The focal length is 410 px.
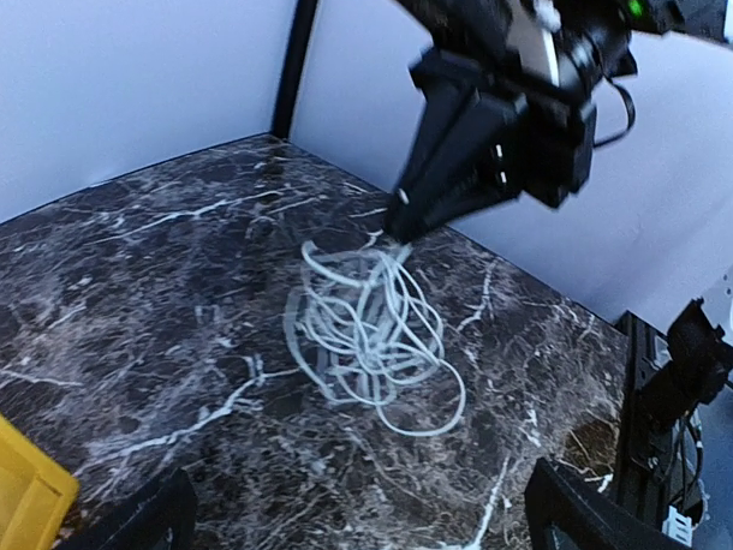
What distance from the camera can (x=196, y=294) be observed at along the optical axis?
0.38 meters

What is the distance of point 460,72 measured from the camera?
0.18m

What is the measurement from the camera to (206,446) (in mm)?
267

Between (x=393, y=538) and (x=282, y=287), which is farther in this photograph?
(x=282, y=287)

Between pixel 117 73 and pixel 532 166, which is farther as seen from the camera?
pixel 117 73

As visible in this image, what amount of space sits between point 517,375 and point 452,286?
0.462ft

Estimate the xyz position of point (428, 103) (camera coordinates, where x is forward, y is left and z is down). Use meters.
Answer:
(0.187, -0.030, -0.083)

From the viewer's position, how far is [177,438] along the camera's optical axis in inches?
10.35

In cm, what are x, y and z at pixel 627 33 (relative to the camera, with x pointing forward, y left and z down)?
(18.8, -16.2, -14.8)

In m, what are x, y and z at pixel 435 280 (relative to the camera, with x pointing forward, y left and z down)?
(0.502, -0.085, 0.007)

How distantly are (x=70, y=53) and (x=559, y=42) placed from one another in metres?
0.52

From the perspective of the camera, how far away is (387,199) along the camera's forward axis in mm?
631

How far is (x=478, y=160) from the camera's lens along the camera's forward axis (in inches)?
6.98

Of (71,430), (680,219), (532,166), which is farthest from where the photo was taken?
(680,219)

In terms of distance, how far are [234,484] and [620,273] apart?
60.4 cm

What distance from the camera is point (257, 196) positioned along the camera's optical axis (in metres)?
0.55

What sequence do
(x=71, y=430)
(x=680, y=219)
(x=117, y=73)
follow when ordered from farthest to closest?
1. (x=680, y=219)
2. (x=117, y=73)
3. (x=71, y=430)

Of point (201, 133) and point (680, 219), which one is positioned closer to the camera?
point (680, 219)

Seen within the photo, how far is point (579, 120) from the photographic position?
6.14 inches

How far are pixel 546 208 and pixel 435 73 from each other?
478 mm

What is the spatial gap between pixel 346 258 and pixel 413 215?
301mm

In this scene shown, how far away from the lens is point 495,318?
0.47m

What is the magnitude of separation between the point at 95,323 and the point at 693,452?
662 mm
